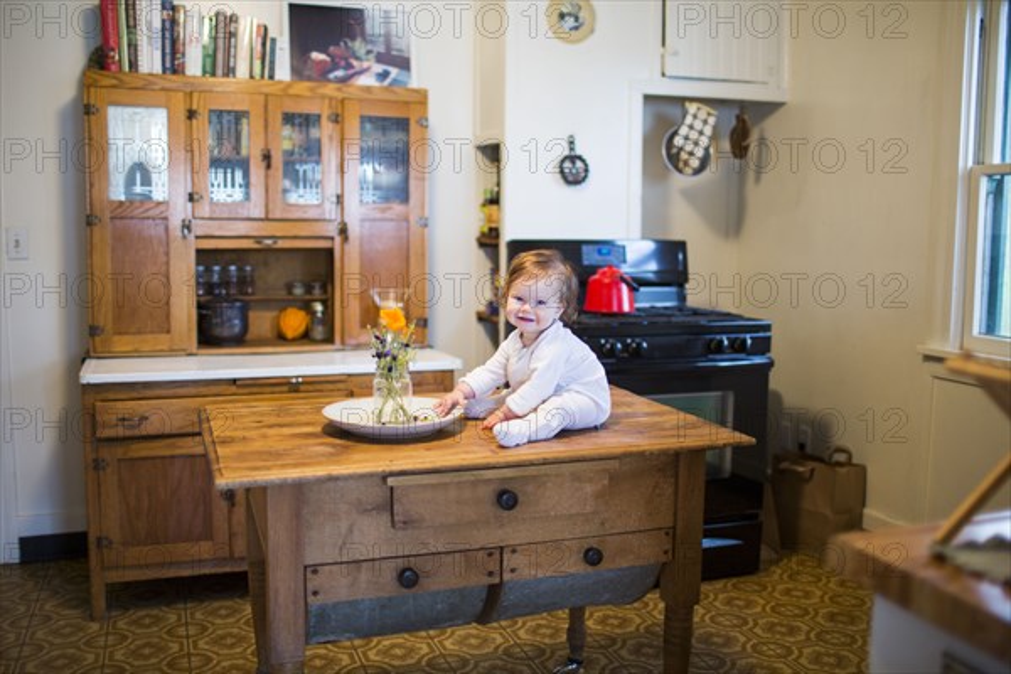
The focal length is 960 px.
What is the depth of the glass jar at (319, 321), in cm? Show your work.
Endpoints: (318, 300), (318, 341)
Actual size: about 16.6 cm
Size in pixels = 341 - 300 = 41 px
Distance from the camera = focal length * actual size / size in pixels = 960 * 16.6 / 41 = 388.7 cm
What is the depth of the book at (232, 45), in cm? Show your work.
Endpoints: (234, 13), (231, 77)
Actual size: about 23.9 cm
Size in pixels = sqrt((234 - 231)^2 + (77 - 13)^2) = 64 px
Distance from the camera = focal length * actual size / size in pixels = 960 * 23.9 / 64 = 358.5 cm
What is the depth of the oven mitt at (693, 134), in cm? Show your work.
Endpoints: (695, 101), (682, 175)
Actual size: about 32.3 cm
Size in pixels = sqrt((695 - 682)^2 + (175 - 101)^2) = 75 px
Distance from the camera = focal length * actual size / size in pixels = 960 * 32.3 / 75 = 413.4 cm
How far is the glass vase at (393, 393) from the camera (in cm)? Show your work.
Endpoints: (392, 371), (392, 423)
Actual size: about 11.7 cm
Size in pixels = 423 - 371 = 52 px
Distance from the camera = focal length * actual size / size in pixels = 960 * 11.7 / 52 = 216.0 cm
